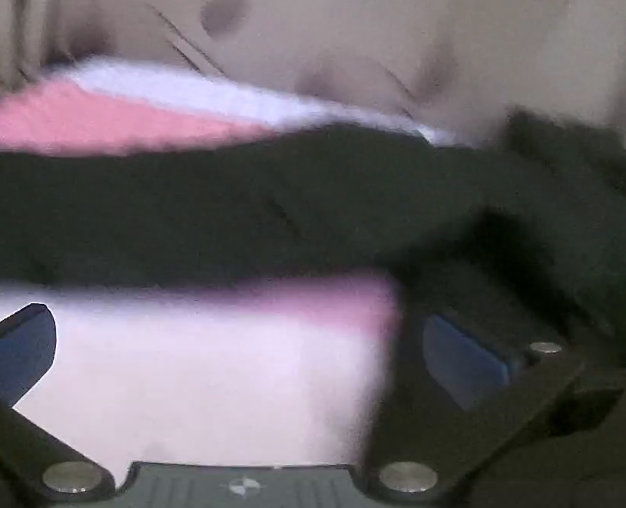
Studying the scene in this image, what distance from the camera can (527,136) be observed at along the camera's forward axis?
23.78 inches

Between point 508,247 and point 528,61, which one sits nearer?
point 508,247

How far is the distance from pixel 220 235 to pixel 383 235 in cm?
9.2

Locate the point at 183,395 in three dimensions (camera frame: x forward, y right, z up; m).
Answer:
(0.241, -0.055, -0.063)

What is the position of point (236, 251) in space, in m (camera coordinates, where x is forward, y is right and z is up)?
(0.307, -0.041, 0.001)

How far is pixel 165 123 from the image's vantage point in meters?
0.494

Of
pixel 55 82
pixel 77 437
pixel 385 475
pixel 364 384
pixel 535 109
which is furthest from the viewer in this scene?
pixel 535 109

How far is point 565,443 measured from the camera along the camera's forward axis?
0.069 m

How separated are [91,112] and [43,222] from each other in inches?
8.92

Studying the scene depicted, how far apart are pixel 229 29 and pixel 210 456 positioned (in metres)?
0.532

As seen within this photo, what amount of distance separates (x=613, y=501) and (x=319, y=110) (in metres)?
0.604

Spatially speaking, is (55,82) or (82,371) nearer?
(82,371)

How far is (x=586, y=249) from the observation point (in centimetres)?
34.6

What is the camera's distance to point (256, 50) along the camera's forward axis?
634mm

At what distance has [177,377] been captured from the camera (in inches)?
9.84

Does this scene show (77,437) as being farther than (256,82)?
No

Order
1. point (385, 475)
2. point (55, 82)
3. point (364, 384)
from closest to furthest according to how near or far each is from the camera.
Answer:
point (385, 475), point (364, 384), point (55, 82)

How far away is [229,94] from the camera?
1.979 feet

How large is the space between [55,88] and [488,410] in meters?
0.549

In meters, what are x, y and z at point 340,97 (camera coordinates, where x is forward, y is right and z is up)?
(0.657, 0.034, 0.184)

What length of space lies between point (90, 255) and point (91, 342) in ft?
0.175

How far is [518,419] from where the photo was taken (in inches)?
3.08

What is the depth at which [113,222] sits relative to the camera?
0.990 ft
